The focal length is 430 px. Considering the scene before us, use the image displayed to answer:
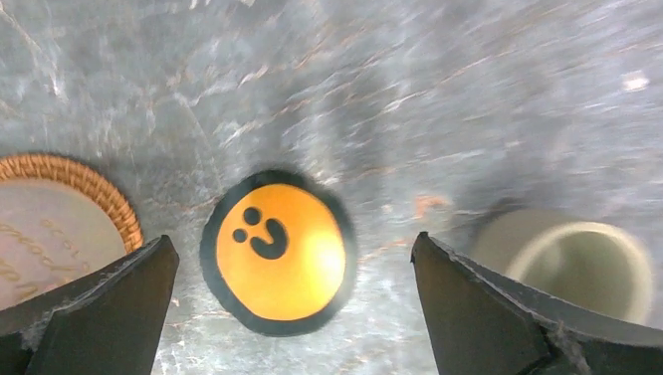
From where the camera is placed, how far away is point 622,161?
0.798 ft

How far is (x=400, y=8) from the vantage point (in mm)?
213

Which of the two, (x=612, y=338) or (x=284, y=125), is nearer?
(x=612, y=338)

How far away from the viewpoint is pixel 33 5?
190 millimetres

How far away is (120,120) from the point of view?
0.668 ft

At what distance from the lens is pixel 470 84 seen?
0.736ft

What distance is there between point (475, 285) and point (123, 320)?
0.086 meters

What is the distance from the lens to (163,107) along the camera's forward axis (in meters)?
0.206

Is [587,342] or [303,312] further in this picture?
[303,312]

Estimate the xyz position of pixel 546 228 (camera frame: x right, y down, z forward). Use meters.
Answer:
(0.092, 0.018, 0.191)

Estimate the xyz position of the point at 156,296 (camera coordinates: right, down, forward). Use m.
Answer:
(-0.053, 0.033, 0.126)

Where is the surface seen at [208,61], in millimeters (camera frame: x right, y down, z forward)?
(-60, -61, 205)

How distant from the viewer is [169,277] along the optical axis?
14.1 cm

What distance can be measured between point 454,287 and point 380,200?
114 mm

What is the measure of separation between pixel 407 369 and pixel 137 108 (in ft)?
0.667

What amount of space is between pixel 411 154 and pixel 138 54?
14.3 cm

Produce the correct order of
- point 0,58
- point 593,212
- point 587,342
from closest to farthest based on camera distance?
point 587,342
point 0,58
point 593,212

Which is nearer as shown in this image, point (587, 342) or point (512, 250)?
point (587, 342)

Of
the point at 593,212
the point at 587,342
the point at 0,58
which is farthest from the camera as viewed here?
the point at 593,212

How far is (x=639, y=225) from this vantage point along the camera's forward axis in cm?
25.1

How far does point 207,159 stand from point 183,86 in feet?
0.123

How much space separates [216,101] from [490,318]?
0.162 m

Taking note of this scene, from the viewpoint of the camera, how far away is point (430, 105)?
0.223 m
